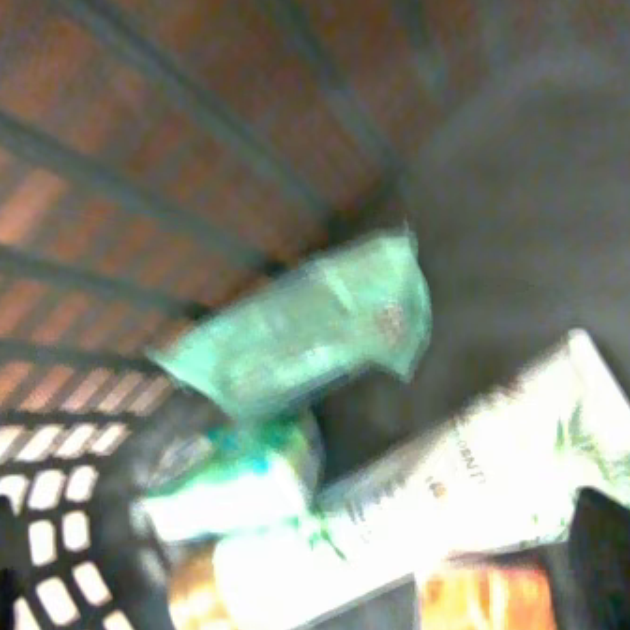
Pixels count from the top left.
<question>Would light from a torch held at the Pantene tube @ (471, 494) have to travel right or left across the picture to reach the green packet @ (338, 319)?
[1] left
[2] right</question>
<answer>[1] left</answer>
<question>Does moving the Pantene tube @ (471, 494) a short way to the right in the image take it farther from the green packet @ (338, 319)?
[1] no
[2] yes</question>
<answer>[2] yes</answer>
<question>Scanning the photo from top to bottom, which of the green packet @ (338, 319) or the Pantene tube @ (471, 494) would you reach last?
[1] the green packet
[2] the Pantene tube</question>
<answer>[2] the Pantene tube</answer>
